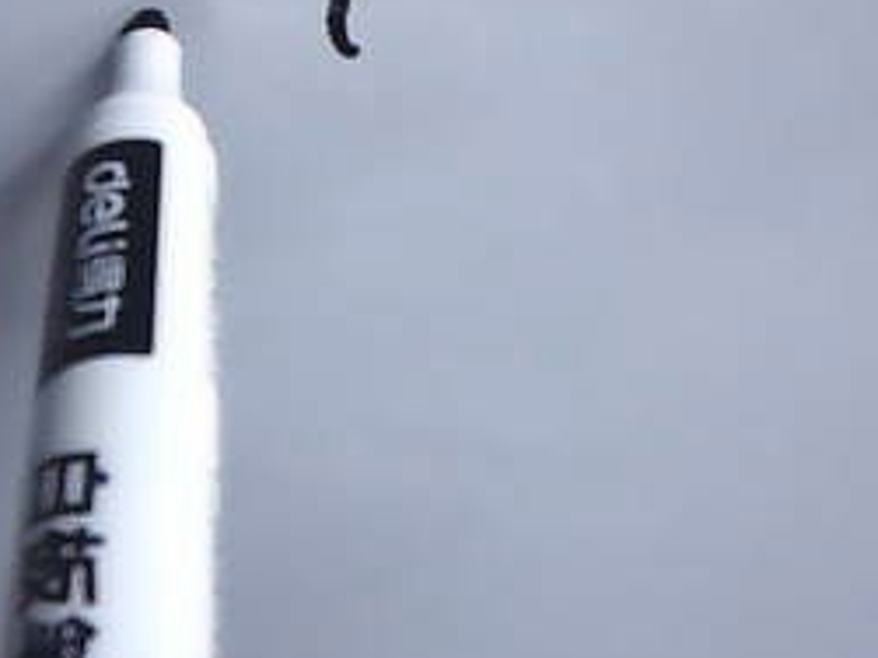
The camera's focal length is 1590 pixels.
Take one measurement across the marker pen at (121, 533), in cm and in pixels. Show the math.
True span: about 1.4 cm
Opposite edges: (19, 521), (213, 545)
Apparent span = sqrt((213 - 19)^2 + (545 - 521)^2) = 195 px
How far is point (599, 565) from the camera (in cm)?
17.5
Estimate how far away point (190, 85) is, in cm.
16.4
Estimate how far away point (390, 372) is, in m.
0.17
